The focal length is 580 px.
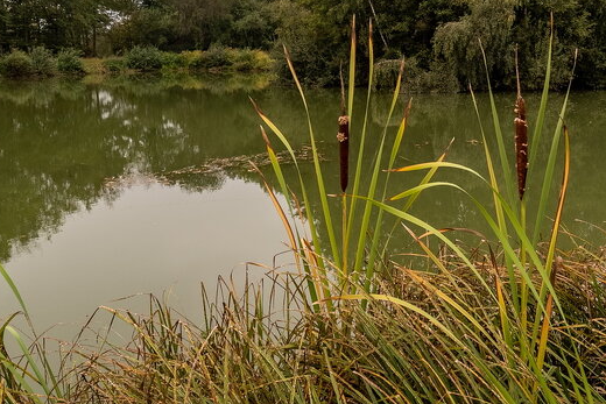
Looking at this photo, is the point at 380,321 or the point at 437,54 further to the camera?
the point at 437,54

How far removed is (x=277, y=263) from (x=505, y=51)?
12635 mm

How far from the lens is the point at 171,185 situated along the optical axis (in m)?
7.10

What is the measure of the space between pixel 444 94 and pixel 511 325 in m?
15.2

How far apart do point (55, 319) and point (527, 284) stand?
307cm

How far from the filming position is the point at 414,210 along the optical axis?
525 centimetres

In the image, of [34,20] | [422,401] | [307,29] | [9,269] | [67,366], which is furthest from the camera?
[34,20]

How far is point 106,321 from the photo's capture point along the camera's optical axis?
3423 millimetres

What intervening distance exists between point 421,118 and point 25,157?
708 centimetres

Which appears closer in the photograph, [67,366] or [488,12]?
[67,366]

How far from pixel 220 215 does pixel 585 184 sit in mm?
3810

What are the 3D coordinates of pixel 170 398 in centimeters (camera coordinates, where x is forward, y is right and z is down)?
(154, -32, 47)

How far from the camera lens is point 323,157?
8539 mm

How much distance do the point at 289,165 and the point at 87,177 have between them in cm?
259

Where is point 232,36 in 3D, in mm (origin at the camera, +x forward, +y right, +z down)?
(33537, -4040, -9819)

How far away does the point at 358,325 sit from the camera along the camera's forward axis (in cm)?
156

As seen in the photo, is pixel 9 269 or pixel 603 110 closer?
pixel 9 269

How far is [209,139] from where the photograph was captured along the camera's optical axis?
10627 millimetres

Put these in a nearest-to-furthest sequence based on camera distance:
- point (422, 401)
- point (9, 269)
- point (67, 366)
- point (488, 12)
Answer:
1. point (422, 401)
2. point (67, 366)
3. point (9, 269)
4. point (488, 12)

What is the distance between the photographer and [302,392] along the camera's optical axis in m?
1.49

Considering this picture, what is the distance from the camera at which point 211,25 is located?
33.1 m

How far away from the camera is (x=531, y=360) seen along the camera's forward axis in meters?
1.27

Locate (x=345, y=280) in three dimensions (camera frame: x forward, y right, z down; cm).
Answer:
(147, 11, 18)
